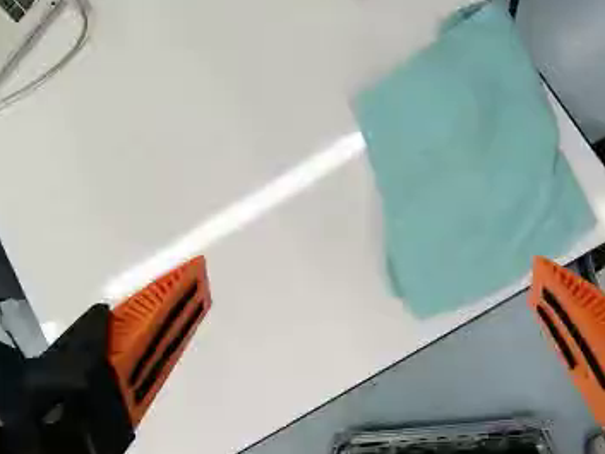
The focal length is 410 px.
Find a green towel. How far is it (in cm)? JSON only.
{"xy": [479, 189], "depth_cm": 35.8}
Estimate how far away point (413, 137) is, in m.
0.374
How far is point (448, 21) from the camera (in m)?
0.402
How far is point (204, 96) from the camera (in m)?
0.435
